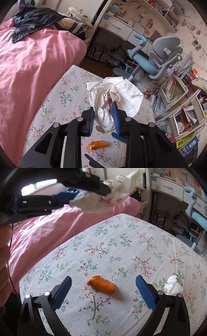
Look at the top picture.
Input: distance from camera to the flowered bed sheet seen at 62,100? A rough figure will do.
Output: 21 cm
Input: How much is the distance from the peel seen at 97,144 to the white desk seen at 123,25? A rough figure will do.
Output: 112 cm
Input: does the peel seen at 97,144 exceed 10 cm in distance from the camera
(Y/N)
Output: Y
